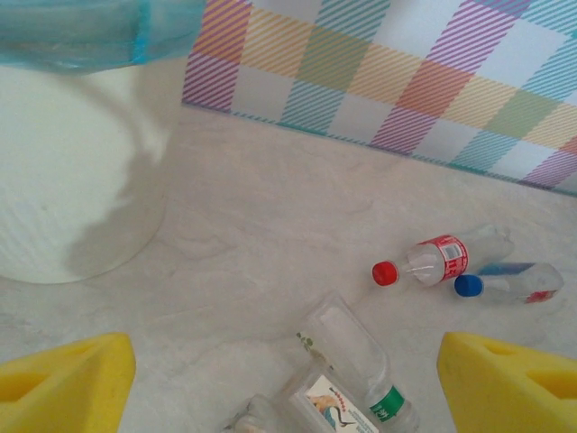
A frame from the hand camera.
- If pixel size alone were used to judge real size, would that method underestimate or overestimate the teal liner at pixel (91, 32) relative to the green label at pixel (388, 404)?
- overestimate
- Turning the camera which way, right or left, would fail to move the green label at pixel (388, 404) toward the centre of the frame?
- left
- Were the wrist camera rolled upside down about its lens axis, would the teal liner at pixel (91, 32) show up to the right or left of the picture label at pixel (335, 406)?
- right
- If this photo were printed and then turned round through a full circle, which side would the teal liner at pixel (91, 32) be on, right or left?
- left
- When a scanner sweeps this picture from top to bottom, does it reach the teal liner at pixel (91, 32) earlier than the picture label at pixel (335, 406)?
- yes
